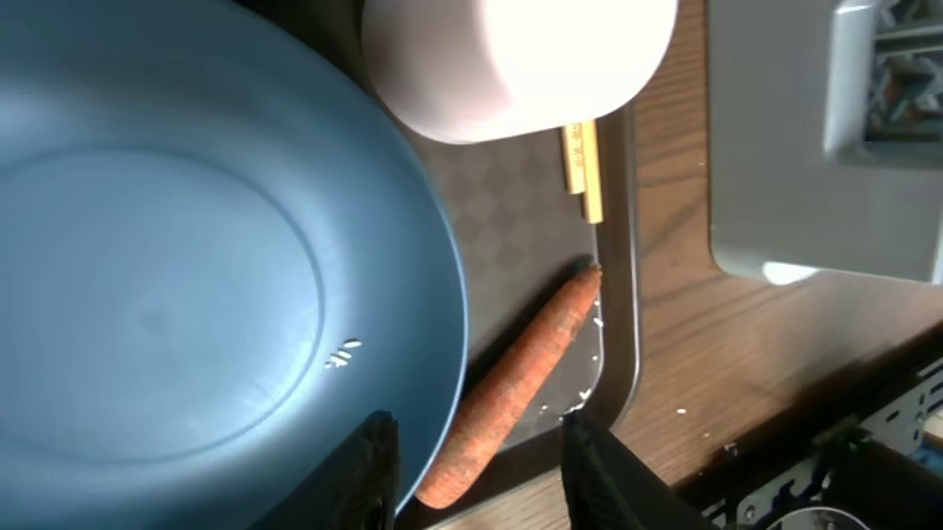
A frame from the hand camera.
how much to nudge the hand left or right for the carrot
Right by 8 millimetres
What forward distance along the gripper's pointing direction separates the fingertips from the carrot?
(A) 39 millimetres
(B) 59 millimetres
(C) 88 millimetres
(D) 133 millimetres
(C)
